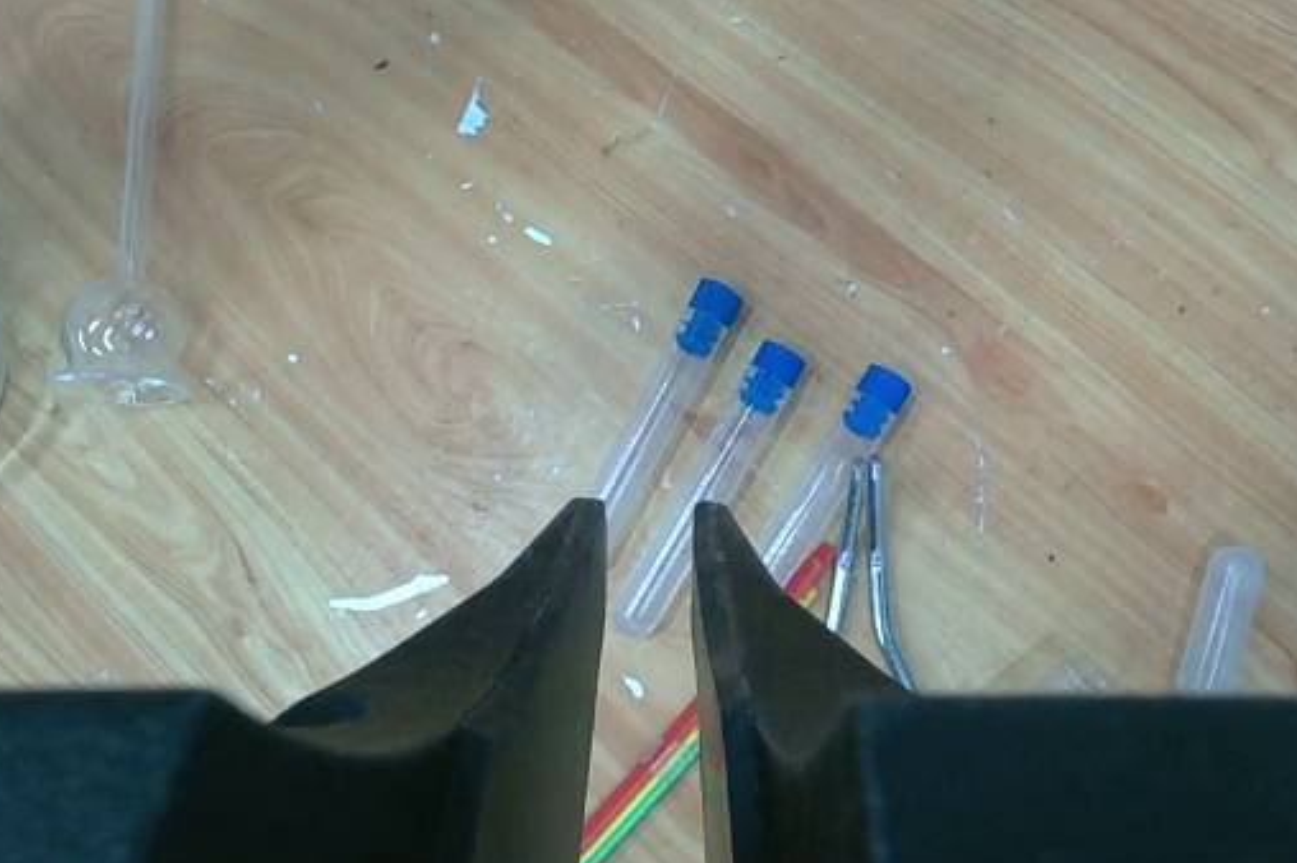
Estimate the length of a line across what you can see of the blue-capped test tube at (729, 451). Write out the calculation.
Physical size ≈ 8.6 cm
Opposite edges: (625, 634), (789, 348)
Size in the image = sqrt((789 - 625)^2 + (634 - 348)^2) = 330 px
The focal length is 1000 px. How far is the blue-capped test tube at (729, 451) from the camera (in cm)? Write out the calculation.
Depth = focal length * physical size / size in the image = 1000 * 8.6 / 330 = 26.1 cm
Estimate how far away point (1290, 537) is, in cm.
24.5
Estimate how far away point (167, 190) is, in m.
0.296
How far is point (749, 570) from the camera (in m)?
0.113
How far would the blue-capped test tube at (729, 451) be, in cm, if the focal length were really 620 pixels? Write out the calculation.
Depth = focal length * physical size / size in the image = 620 * 8.6 / 330 = 16.2 cm
